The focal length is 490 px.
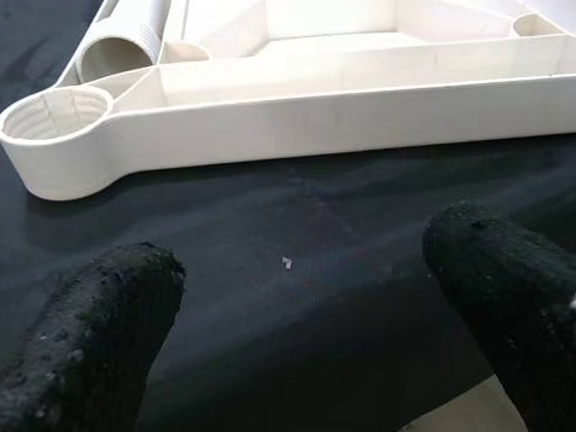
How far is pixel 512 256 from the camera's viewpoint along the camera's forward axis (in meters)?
0.076

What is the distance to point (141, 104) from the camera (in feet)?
0.824

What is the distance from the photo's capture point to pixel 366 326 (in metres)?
0.186

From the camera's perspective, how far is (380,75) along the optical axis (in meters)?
0.276

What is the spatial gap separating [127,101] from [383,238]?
5.52 inches

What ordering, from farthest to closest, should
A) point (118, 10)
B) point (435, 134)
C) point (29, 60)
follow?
point (29, 60)
point (118, 10)
point (435, 134)

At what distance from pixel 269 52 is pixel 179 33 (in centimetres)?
6.8

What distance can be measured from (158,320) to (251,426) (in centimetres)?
10.0

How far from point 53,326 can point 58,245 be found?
0.163m

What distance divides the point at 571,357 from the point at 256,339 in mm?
124

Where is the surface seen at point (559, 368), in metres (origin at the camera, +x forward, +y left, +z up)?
(0.066, -0.036, -0.020)

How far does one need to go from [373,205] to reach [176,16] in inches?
10.17

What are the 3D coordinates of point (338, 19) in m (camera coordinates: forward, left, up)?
(0.371, -0.039, 0.150)

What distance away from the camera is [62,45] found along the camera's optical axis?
15.26 inches

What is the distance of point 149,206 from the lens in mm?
231

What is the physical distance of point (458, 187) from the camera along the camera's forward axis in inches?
9.09

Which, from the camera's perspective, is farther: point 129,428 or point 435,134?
point 435,134

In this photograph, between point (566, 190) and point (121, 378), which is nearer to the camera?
point (121, 378)

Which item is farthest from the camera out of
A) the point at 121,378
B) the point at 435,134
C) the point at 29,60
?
the point at 29,60

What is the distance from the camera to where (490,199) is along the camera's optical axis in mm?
224

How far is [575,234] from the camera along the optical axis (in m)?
0.228

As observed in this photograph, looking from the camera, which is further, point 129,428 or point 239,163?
point 239,163

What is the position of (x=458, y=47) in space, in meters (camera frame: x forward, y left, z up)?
(0.275, -0.097, 0.096)
